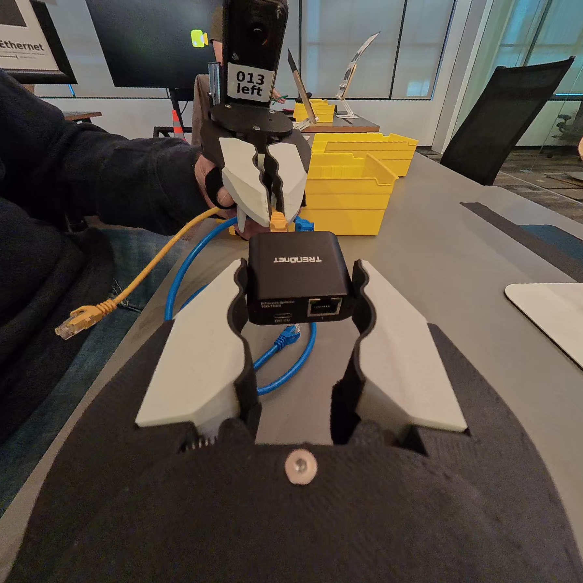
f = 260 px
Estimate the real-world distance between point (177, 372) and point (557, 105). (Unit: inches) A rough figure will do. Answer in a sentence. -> Point (177, 372) and point (557, 105) are 266 in apart.
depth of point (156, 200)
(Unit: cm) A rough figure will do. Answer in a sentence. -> Point (156, 200) appears at a camera distance of 32 cm.
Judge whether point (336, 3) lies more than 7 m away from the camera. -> nope
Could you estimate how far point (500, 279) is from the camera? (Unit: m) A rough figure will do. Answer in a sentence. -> Along the camera's viewing axis, point (500, 279) is 0.36 m out.
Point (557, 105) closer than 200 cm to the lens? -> nope
